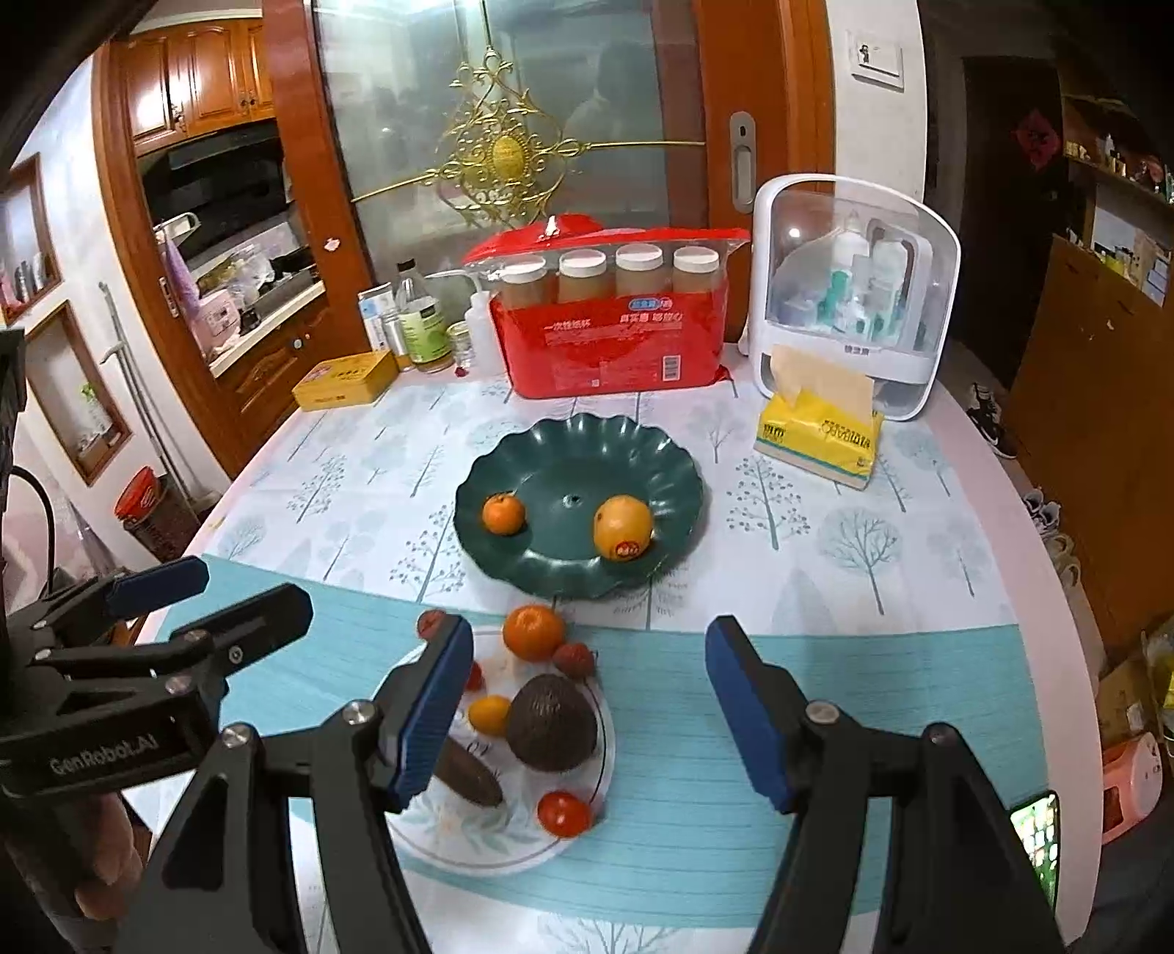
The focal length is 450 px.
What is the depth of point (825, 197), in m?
0.390
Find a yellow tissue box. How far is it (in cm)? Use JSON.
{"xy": [356, 379], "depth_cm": 63.1}
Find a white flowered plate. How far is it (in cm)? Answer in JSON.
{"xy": [450, 833], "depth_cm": 24.1}
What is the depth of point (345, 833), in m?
0.043
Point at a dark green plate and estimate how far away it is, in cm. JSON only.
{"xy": [560, 468], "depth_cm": 48.0}
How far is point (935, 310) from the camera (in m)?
0.368
